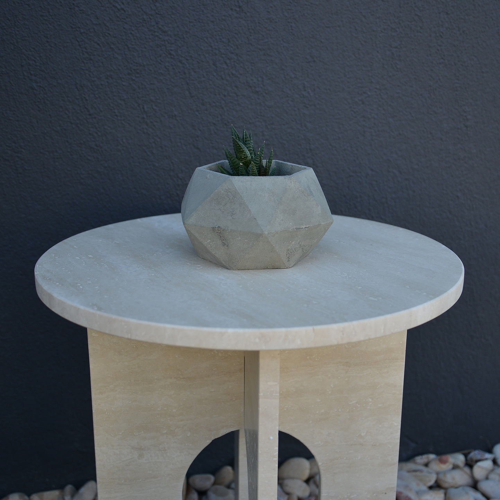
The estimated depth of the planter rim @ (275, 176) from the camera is 82.0 cm.
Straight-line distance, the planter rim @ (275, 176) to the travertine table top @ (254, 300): 14.5 cm.
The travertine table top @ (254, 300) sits 74.7 cm from the camera.
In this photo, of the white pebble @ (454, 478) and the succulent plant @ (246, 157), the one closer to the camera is the succulent plant.
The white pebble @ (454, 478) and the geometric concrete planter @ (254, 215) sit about 66.4 cm from each other.
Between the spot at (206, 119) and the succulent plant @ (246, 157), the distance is 28.5 cm.
